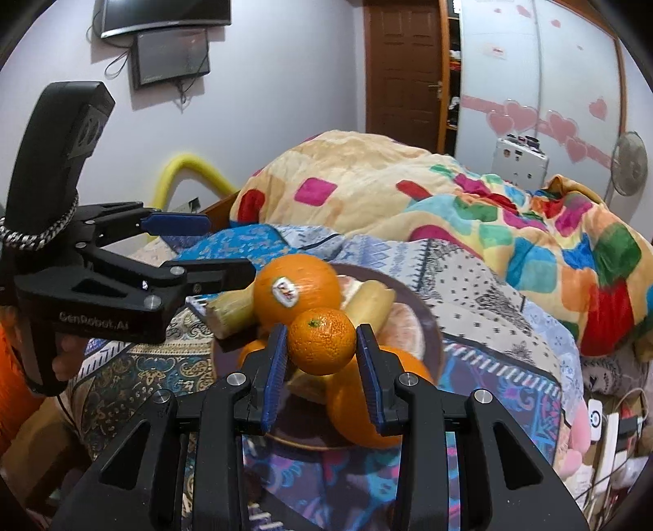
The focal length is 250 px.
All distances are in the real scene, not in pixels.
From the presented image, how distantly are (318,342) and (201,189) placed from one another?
1.391 metres

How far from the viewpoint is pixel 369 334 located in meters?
0.107

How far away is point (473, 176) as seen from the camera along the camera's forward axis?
772 mm

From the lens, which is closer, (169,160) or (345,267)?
(345,267)

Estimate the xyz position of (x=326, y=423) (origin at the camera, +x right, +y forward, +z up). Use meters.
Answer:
(0.005, 0.149, -0.103)

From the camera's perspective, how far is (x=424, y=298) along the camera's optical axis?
256 mm

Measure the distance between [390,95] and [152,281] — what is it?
2.739m

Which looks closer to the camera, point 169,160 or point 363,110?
point 169,160

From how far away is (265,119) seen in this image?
1.418 meters

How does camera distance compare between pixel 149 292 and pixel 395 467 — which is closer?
pixel 149 292

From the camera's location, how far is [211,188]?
4.235 ft

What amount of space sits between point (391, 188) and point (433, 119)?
6.909 ft

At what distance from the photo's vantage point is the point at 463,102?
1297 millimetres

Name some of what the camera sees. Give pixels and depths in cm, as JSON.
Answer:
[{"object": "small mandarin", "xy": [321, 340], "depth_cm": 10.6}, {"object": "dark brown plate", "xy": [425, 322], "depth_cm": 20.5}, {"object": "sticker", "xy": [283, 292], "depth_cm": 15.7}]

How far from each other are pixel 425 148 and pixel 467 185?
181.6 centimetres

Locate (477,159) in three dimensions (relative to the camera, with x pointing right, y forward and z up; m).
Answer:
(1.167, 1.462, 0.822)

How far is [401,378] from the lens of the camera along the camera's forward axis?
77mm

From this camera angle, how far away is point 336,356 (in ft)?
0.347
